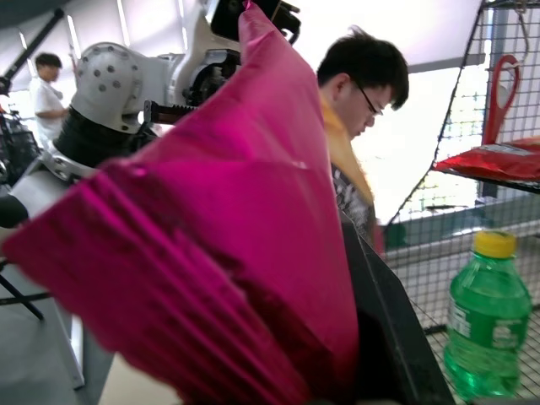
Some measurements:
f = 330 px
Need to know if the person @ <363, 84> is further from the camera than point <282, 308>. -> Yes.
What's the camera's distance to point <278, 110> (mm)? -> 65 mm or so.
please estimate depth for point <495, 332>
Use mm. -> About 278 mm from the camera.
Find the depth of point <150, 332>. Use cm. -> Depth: 4.6 cm.
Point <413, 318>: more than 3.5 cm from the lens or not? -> Yes.
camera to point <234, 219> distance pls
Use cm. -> 5.0 cm or so.
